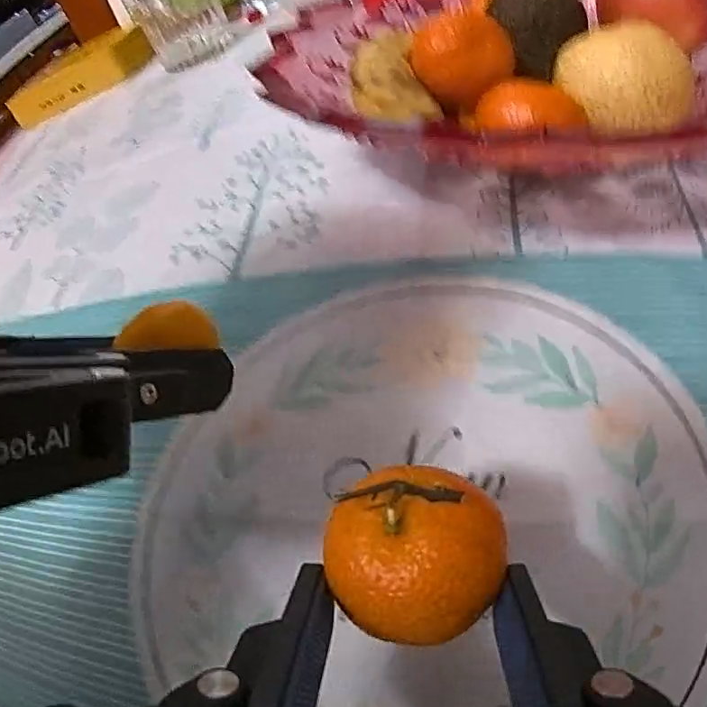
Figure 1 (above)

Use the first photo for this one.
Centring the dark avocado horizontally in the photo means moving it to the left.
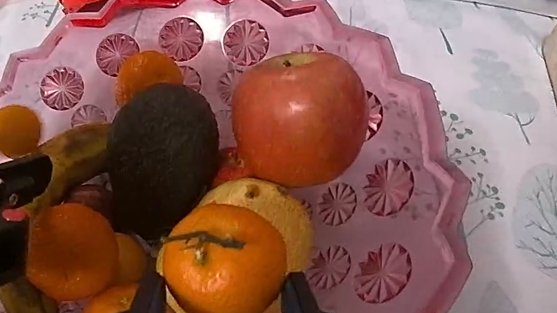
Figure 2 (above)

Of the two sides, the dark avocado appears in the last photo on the left.
